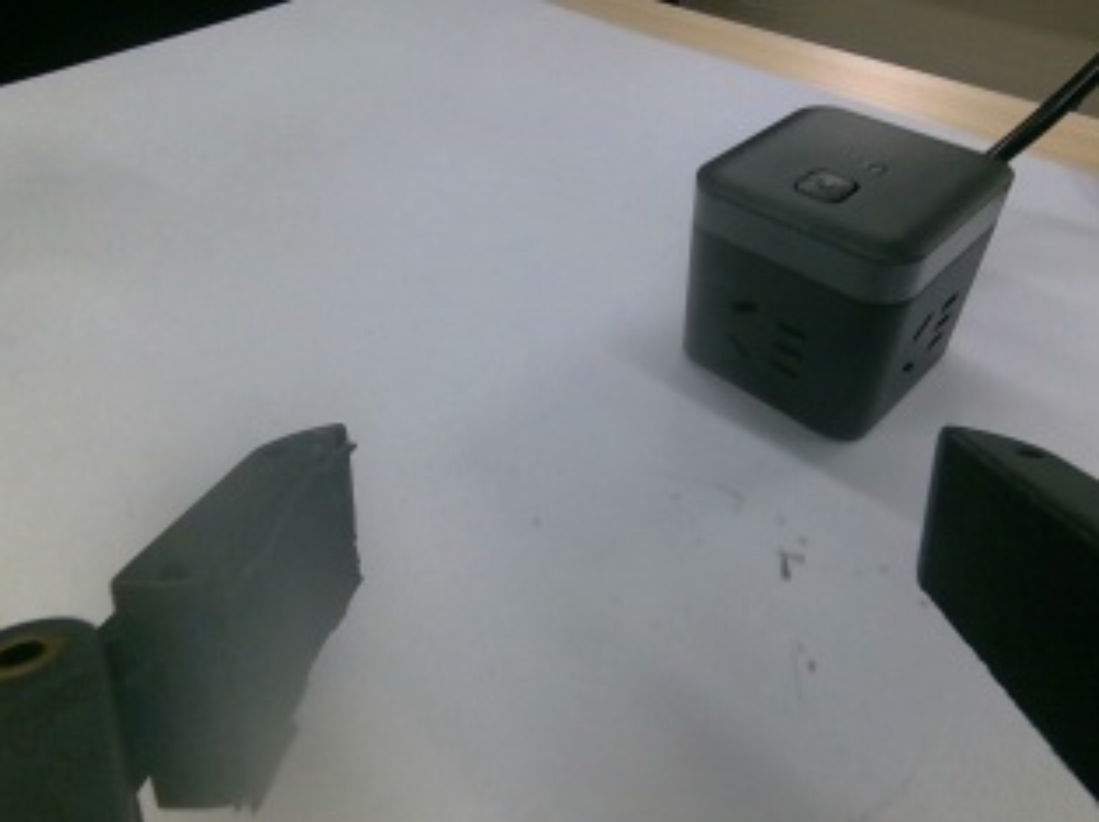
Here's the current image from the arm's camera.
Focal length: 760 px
- is the small dark grey box located at x=845, y=204 thinner than 14 cm across
Answer yes or no.
- yes
- How much distance separates the camera from the small dark grey box located at x=845, y=204?
- 17.1 cm
